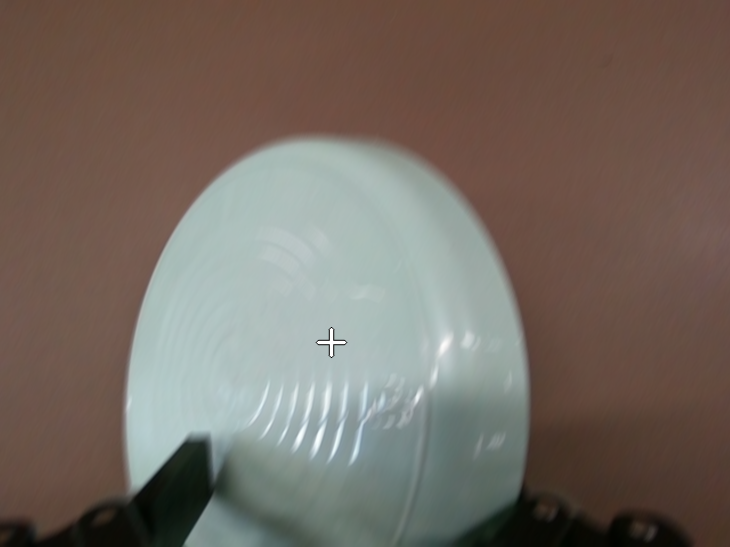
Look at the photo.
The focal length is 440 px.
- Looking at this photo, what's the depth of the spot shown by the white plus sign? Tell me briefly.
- Roughly 12.6 cm.
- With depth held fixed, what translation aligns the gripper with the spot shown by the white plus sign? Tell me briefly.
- 0.0 cm left and 4.7 cm up, then it's aligned.
